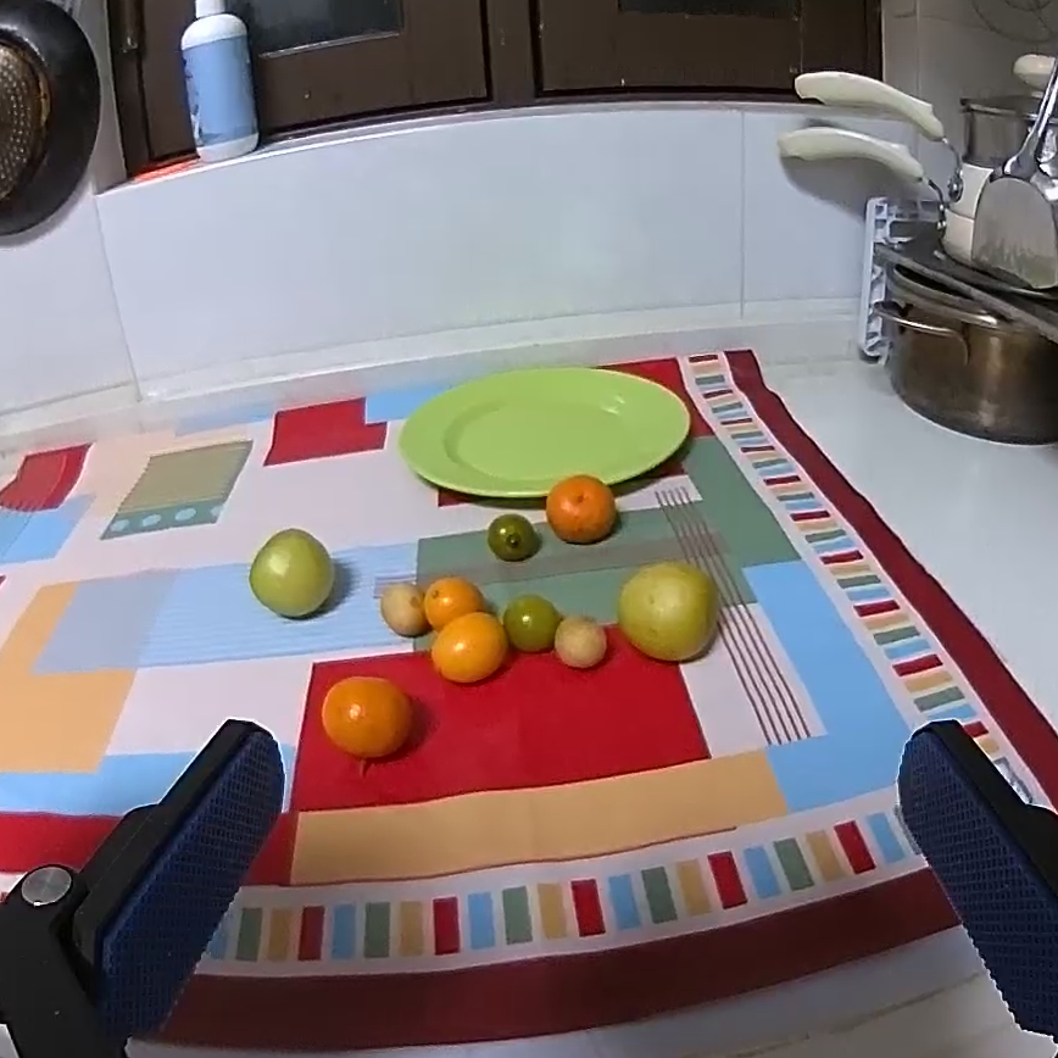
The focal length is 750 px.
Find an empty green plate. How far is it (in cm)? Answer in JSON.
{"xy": [546, 432], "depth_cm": 59.5}
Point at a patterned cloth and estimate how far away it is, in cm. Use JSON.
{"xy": [95, 639], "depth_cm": 39.2}
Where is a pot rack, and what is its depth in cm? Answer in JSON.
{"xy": [1046, 310], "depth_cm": 45.8}
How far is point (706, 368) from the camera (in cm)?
66.7
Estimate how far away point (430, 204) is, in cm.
60.4
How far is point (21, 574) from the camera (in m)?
0.455
